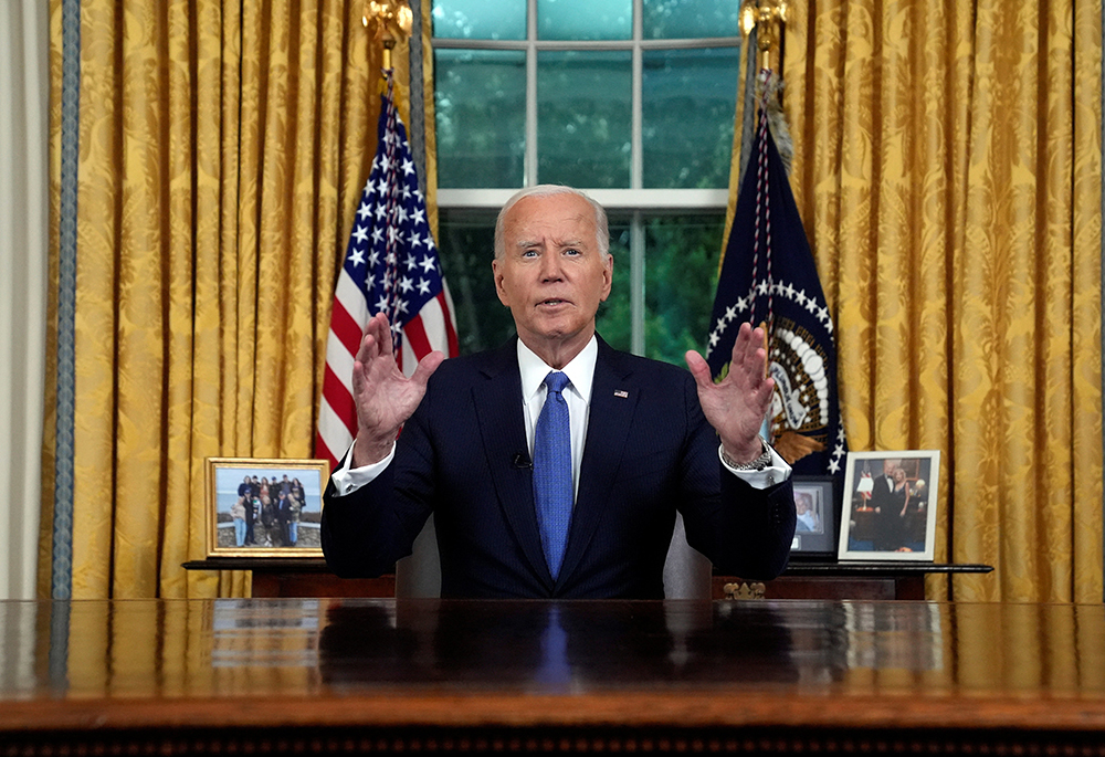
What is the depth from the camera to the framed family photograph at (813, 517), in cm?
330.9
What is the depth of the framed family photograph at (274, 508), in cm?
334.0
